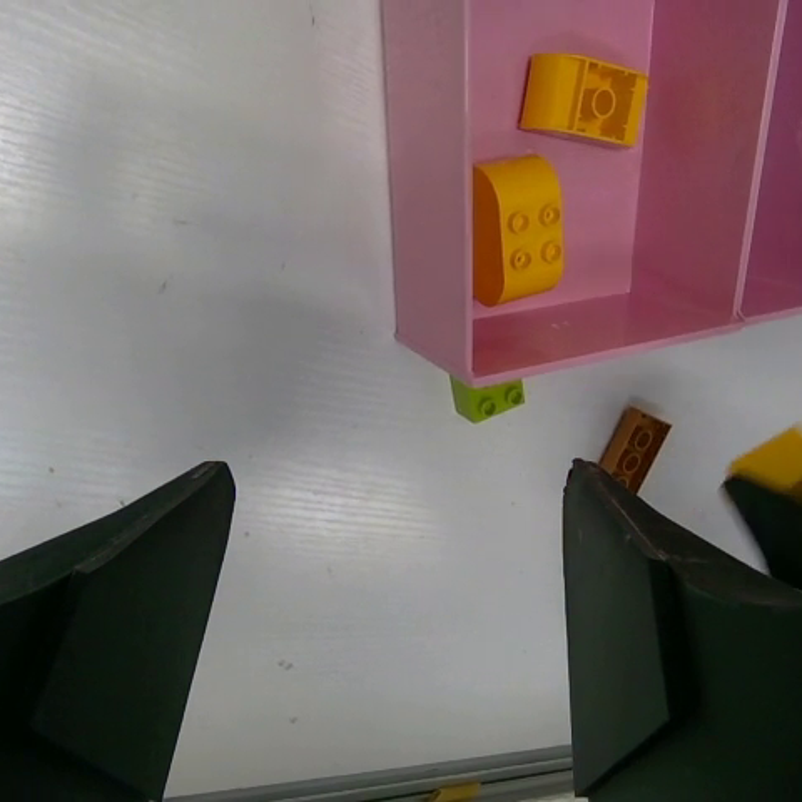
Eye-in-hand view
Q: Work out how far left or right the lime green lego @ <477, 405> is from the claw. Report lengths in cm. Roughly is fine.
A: To line the gripper up with the lime green lego @ <477, 405>, it needs to move 4 cm to the right.
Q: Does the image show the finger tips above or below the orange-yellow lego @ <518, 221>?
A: In the image, the finger tips are below the orange-yellow lego @ <518, 221>.
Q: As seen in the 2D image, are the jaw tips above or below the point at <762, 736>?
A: The jaw tips appear above the point at <762, 736> in the 2D image.
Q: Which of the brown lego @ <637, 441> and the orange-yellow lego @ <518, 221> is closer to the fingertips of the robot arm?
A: Out of the brown lego @ <637, 441> and the orange-yellow lego @ <518, 221>, the TCP is closer to the orange-yellow lego.
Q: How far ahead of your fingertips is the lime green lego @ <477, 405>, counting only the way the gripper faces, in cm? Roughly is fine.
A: The remaining forward travel before the fingers are even with the lime green lego @ <477, 405> is 13 cm.
